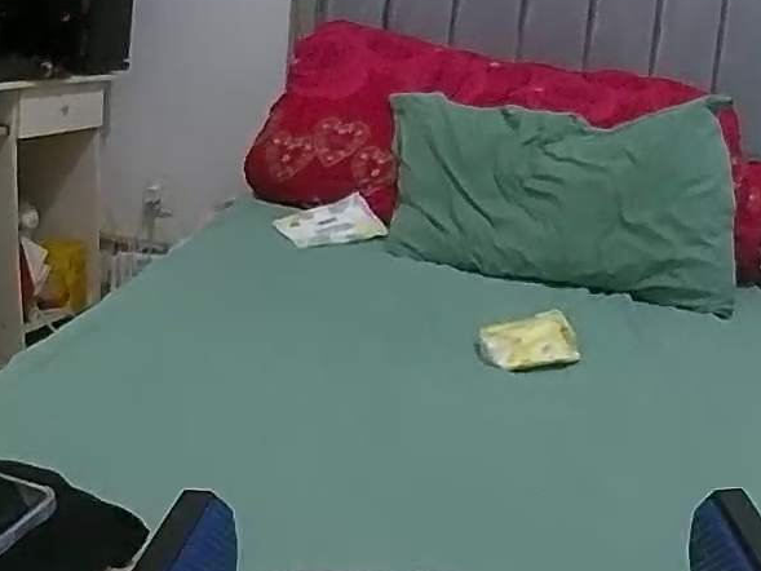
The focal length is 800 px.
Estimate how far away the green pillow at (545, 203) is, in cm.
142.3
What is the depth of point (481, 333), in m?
1.02
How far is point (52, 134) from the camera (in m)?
1.69
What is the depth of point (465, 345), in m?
1.03
